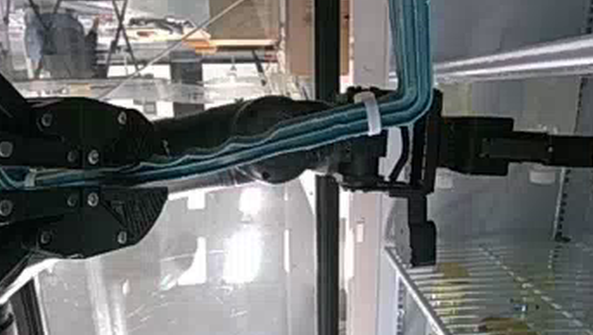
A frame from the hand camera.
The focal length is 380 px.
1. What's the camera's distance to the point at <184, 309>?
68.4 centimeters
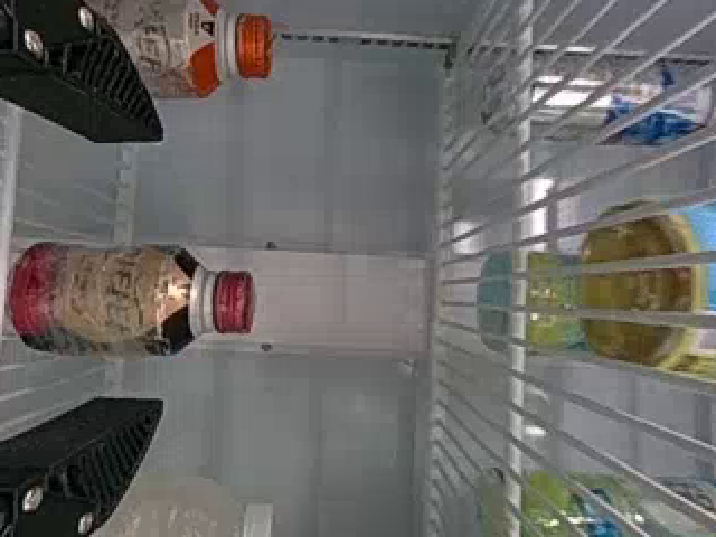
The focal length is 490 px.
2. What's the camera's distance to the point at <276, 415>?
44.1 centimeters
